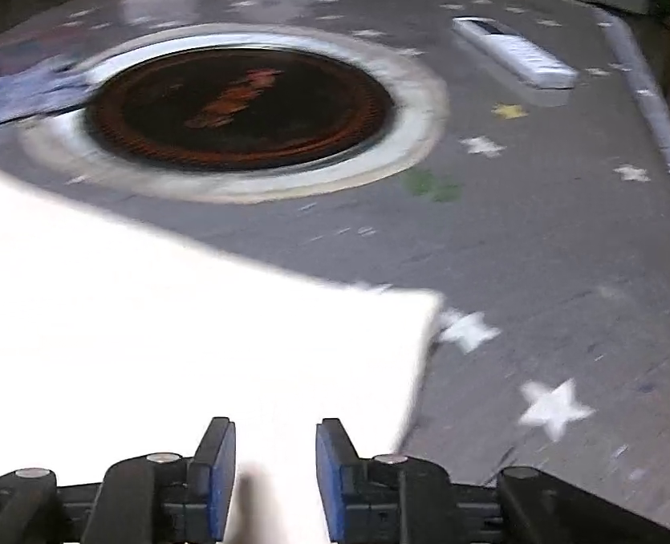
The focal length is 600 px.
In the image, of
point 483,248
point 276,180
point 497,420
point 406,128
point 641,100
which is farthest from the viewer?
point 641,100

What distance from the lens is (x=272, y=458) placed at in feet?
0.616

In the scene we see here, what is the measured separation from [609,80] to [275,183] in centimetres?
38.9

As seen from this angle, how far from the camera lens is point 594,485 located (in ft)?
0.640

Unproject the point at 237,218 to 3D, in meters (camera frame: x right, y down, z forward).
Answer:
(-0.049, -0.027, 0.301)

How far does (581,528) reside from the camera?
0.238ft

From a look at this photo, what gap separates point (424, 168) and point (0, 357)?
0.255 m

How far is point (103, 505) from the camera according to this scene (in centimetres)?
7.5

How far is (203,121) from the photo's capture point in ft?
1.283

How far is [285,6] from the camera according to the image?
0.615m

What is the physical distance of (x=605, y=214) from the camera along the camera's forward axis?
1.096ft

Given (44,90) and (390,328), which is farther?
(44,90)

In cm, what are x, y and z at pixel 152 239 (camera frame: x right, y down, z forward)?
(-8.5, -1.6, 27.0)

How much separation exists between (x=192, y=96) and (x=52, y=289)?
0.757ft

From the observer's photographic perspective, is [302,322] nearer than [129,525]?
No

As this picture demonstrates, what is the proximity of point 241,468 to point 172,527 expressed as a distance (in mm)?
99

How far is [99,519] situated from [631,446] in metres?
0.207

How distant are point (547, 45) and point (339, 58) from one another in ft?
0.833

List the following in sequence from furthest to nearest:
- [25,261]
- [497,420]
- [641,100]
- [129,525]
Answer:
[641,100]
[25,261]
[497,420]
[129,525]

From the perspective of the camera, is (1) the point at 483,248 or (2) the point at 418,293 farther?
(1) the point at 483,248

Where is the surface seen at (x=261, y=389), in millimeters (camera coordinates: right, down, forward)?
(-26, 42, 209)

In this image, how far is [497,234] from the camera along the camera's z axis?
0.306 m

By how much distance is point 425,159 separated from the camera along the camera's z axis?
36.2 centimetres
